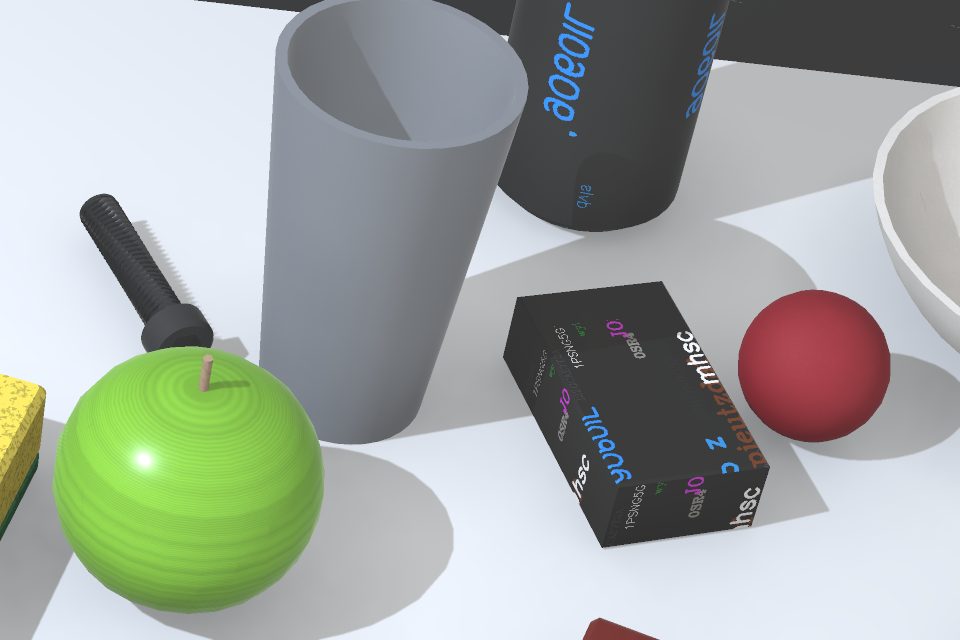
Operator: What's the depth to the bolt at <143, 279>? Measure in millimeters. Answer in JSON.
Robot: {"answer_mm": 894}
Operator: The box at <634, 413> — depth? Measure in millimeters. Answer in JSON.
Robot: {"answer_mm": 872}
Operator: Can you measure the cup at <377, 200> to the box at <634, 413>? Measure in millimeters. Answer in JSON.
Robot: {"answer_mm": 106}
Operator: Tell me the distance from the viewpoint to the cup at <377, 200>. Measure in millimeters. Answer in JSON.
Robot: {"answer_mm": 813}
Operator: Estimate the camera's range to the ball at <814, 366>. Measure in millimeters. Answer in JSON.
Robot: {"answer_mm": 884}
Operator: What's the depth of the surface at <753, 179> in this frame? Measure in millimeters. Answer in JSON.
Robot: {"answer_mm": 1001}
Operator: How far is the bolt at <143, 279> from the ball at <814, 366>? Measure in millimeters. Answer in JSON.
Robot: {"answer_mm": 187}
